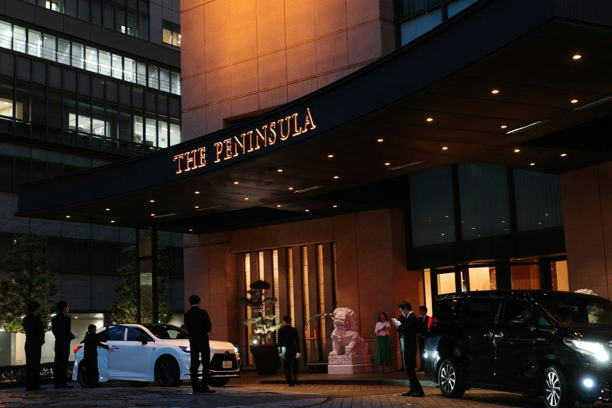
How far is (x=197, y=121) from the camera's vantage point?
2956 centimetres

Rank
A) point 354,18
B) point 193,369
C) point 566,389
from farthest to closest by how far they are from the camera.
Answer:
point 354,18 → point 193,369 → point 566,389

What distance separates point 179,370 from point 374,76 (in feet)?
27.1

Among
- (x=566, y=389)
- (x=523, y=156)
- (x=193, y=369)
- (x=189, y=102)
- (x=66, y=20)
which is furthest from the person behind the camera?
(x=66, y=20)

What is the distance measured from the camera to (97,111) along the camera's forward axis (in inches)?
1950

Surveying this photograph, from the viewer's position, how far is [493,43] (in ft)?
38.7

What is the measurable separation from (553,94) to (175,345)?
10257mm

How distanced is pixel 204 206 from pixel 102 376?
6805mm

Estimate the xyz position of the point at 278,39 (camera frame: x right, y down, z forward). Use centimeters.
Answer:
(-94, -559, 2672)

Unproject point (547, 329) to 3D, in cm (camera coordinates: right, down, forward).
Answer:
(387, 202, 1257)

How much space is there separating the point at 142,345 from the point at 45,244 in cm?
2221

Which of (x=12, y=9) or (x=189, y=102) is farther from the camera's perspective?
(x=12, y=9)

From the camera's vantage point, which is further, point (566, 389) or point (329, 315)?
point (329, 315)

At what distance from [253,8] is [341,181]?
31.3ft

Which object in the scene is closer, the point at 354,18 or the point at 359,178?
the point at 359,178

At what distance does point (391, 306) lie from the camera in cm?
2442

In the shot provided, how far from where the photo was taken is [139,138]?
171ft

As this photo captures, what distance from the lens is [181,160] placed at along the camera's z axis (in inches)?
826

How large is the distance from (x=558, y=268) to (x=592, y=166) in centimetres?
356

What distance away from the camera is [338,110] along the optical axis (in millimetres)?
15953

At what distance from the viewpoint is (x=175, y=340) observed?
19.0 meters

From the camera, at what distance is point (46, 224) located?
149ft

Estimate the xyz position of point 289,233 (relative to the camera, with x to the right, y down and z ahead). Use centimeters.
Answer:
(-62, 108, 2847)
